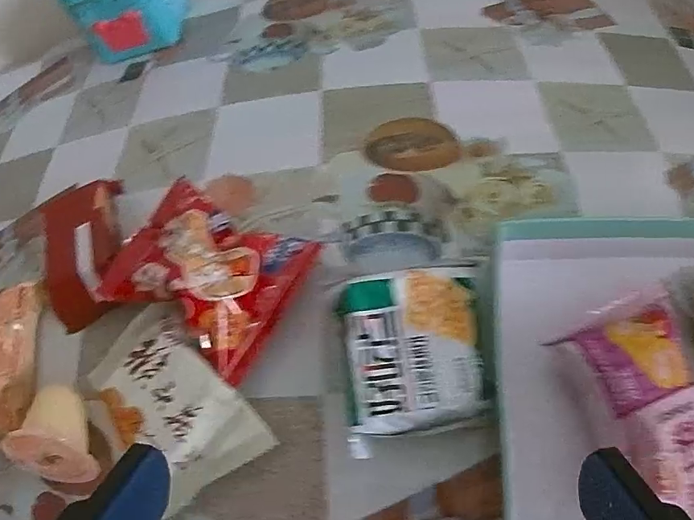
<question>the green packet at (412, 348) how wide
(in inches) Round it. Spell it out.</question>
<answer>two inches</answer>
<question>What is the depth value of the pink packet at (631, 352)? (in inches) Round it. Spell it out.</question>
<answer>seven inches</answer>
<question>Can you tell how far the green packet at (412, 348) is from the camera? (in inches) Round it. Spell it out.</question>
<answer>eight inches</answer>
